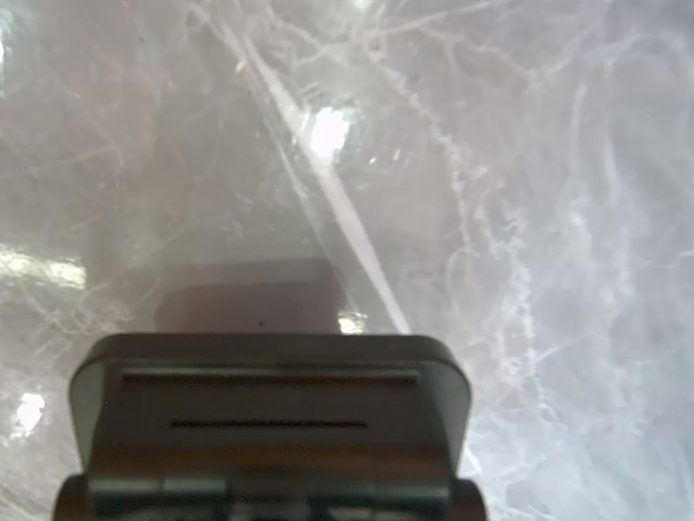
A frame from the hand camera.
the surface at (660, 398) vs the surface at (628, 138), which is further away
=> the surface at (660, 398)
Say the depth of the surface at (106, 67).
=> 8.1 cm
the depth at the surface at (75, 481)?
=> 5.9 cm
